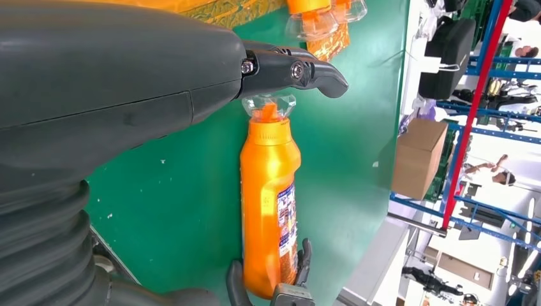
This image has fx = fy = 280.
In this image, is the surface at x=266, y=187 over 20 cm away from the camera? yes
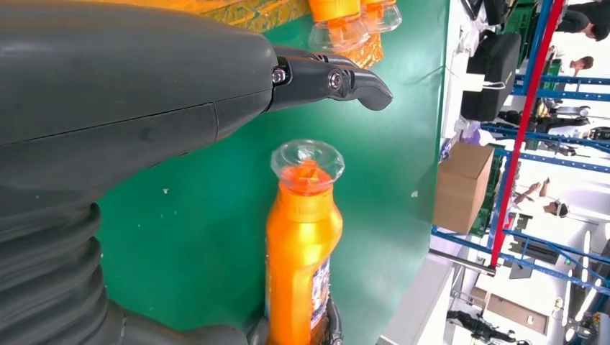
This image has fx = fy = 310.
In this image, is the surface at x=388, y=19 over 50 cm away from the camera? no
